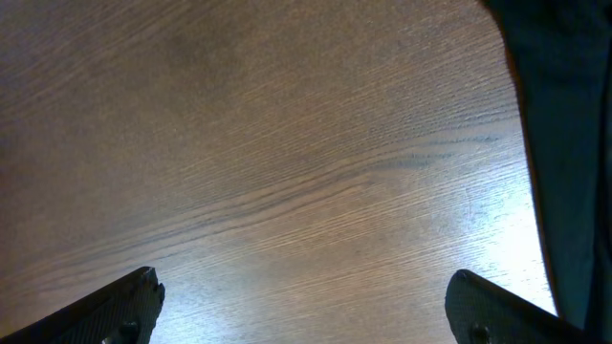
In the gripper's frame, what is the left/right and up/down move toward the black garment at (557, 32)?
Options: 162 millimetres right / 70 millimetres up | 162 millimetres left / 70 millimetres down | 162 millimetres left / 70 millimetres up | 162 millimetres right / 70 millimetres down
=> 162 millimetres right / 70 millimetres up
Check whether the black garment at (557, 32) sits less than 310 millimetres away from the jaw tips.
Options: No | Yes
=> Yes
